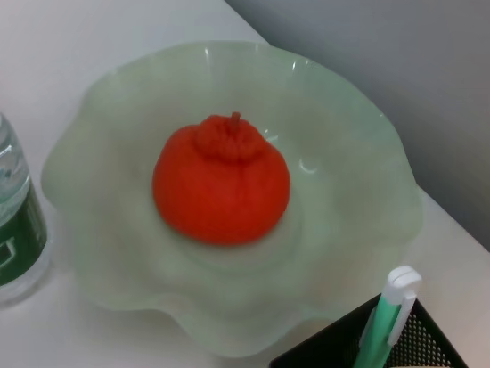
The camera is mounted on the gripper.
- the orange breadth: 0.084 m
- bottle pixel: (x=13, y=224)
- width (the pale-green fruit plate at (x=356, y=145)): 0.215 m
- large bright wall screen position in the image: not in view
